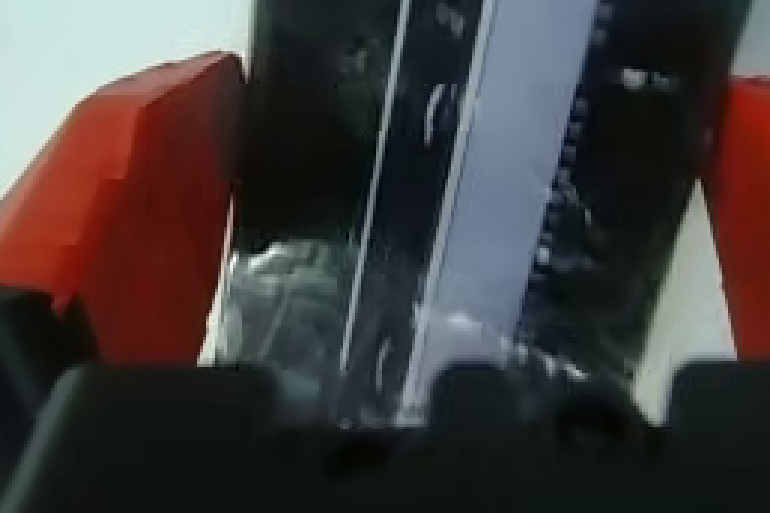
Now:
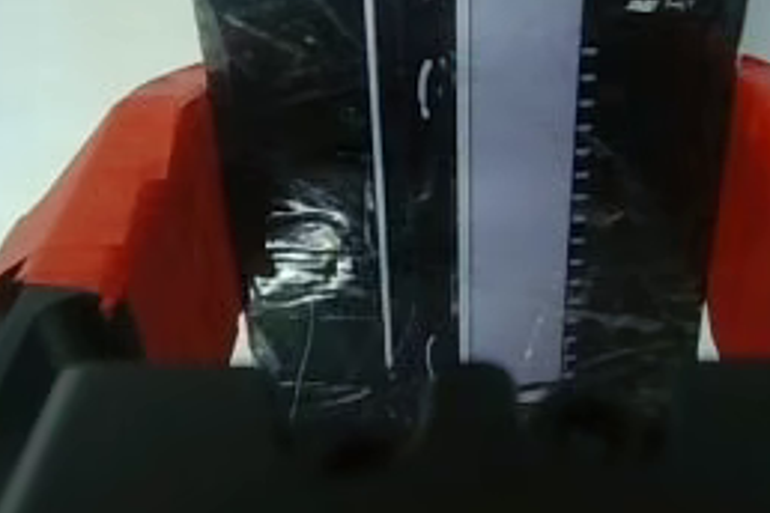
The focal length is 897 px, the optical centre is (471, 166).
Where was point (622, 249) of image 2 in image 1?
moved
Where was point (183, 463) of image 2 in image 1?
on the gripper
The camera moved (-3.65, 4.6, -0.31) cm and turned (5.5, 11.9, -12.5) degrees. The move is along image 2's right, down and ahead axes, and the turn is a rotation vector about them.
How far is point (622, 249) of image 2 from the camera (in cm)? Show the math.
Same point in image 1: it moved, so can't triangulate
Estimated depth ≈ 10.9 cm
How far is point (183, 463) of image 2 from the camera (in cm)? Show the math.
Same point in image 1: it moves with the camera, so can't triangulate
Estimated depth ≈ 5.3 cm
